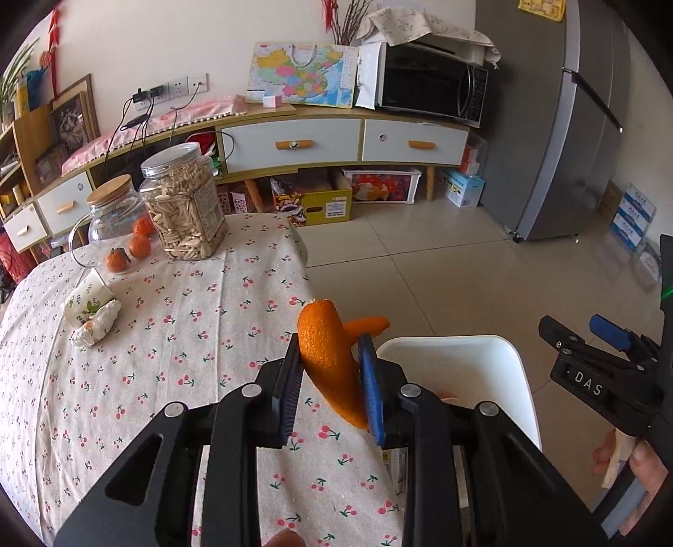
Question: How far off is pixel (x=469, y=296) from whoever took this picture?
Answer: 28.1 inches.

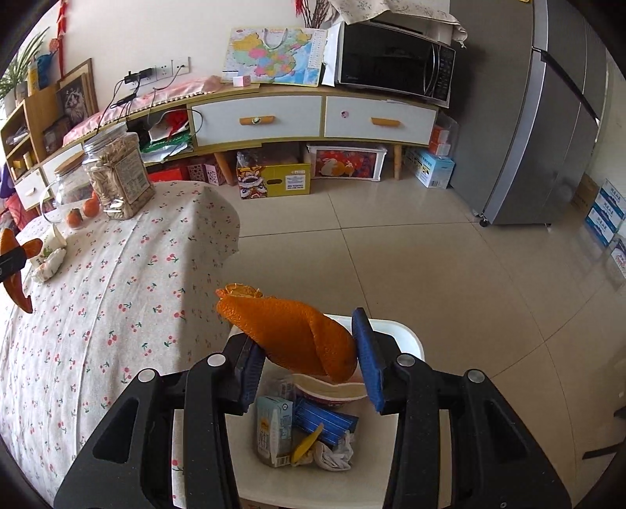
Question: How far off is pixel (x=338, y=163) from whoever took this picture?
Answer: 37.8 inches.

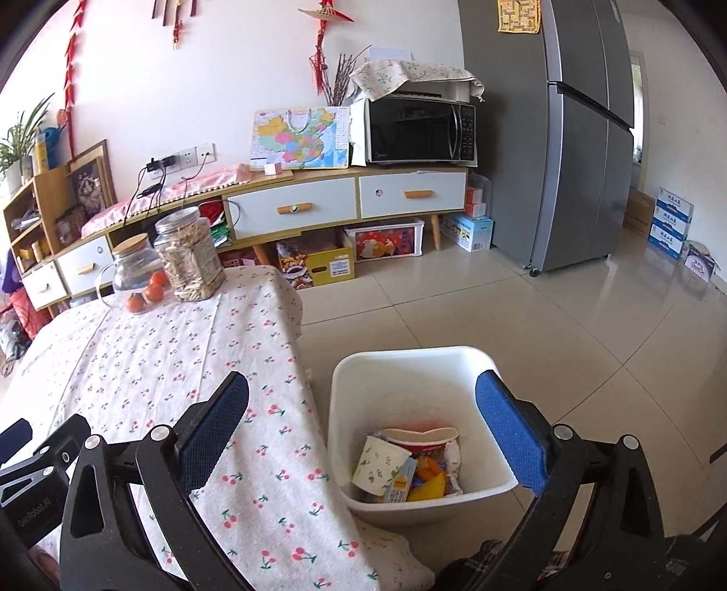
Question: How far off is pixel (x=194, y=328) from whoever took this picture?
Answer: 14.3 inches.

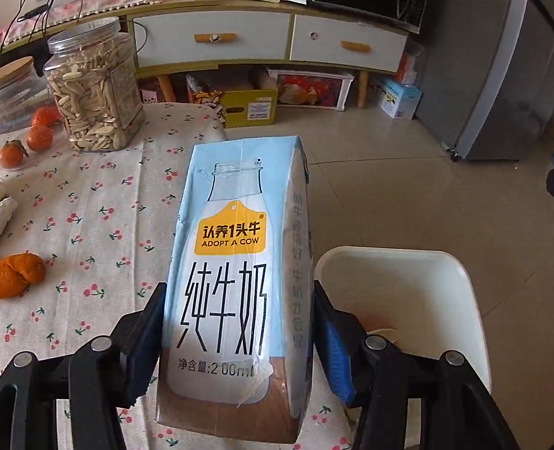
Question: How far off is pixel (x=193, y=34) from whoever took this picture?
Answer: 25.7 inches.

